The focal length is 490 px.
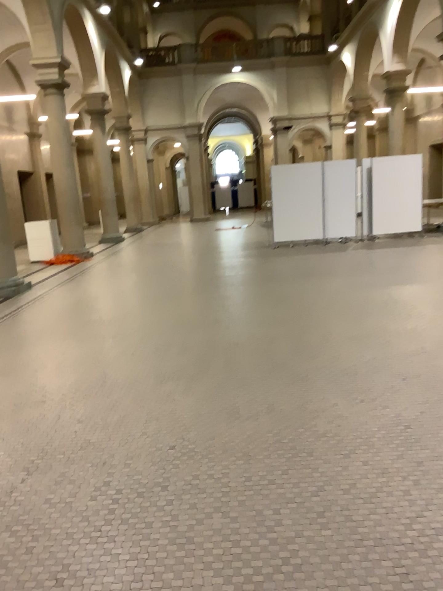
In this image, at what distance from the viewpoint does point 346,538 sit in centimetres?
207

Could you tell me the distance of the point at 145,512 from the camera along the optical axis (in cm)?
232

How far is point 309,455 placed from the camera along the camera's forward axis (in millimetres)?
2719

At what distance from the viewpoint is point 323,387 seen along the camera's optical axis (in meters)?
3.57

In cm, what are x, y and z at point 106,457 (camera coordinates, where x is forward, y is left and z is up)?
(284, 66, -97)

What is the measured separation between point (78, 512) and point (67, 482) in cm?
29

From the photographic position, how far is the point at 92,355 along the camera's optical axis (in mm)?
4637

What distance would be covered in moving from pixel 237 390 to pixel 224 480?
1.13m

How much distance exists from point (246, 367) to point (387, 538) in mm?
2116

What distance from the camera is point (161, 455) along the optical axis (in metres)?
2.82

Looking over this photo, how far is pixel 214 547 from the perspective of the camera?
6.84 ft

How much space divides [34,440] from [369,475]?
202cm

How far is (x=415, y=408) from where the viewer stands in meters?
3.15

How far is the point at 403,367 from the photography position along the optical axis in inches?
151

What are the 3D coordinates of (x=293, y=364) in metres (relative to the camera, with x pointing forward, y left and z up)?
(4.06, -0.60, -0.63)

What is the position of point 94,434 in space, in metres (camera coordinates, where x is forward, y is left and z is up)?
(3.12, 0.80, -0.92)

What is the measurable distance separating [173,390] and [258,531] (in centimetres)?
167
